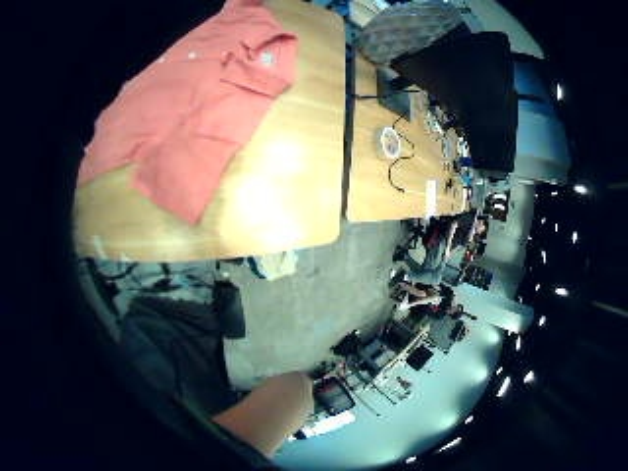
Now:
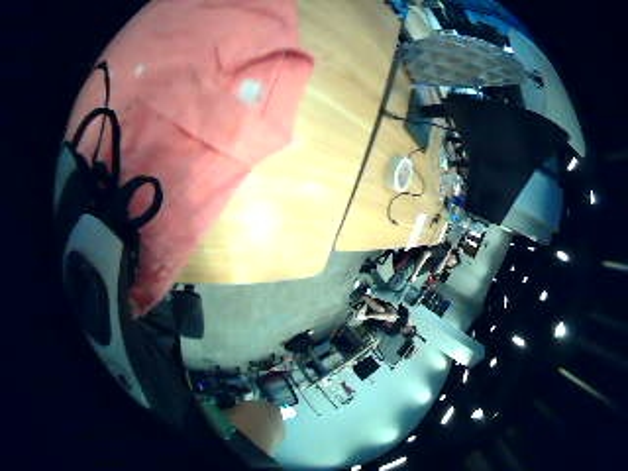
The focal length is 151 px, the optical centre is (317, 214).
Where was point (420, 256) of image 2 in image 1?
[448, 228]
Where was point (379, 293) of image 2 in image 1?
[417, 277]
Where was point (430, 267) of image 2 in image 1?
[461, 237]
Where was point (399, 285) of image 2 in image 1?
[434, 264]
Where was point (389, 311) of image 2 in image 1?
[431, 293]
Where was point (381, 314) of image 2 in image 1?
[424, 299]
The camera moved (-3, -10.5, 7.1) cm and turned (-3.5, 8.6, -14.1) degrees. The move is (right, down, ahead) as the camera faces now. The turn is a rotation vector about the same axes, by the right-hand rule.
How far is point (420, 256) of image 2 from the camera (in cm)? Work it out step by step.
In image 1: (448, 228)
Lens distortion: too large to triangulate
Depth ≈ 199.2 cm
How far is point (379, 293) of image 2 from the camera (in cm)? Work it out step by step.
In image 1: (417, 277)
Lens distortion: too large to triangulate
Depth ≈ 216.2 cm
